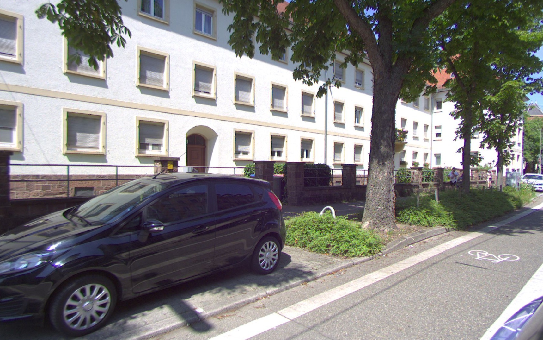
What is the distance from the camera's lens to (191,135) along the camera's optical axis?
53.6ft

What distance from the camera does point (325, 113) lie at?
22.5m

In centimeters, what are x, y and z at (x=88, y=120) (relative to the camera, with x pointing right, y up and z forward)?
(-742, 192, 1247)

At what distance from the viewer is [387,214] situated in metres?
7.69

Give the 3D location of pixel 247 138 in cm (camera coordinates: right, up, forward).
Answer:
(-139, 177, 1808)

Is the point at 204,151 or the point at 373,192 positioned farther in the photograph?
the point at 204,151

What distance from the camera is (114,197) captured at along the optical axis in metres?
4.07

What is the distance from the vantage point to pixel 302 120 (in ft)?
68.8

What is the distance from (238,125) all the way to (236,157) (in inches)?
67.8

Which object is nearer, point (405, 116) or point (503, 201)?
point (503, 201)

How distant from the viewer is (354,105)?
2513 centimetres

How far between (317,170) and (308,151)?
8826 mm

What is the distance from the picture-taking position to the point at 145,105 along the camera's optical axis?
13.9 metres

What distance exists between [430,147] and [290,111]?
22.3 meters

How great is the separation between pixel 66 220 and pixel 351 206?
999cm

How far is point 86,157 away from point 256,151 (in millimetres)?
8925

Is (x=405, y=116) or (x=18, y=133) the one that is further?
(x=405, y=116)

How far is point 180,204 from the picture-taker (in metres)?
4.58

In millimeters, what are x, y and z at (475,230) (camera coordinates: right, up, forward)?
(5375, -1527, 8484)

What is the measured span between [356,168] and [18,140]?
44.1ft

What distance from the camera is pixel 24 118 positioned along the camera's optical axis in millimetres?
10926

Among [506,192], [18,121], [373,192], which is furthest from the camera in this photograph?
[506,192]

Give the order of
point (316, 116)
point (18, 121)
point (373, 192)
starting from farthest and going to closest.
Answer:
point (316, 116)
point (18, 121)
point (373, 192)
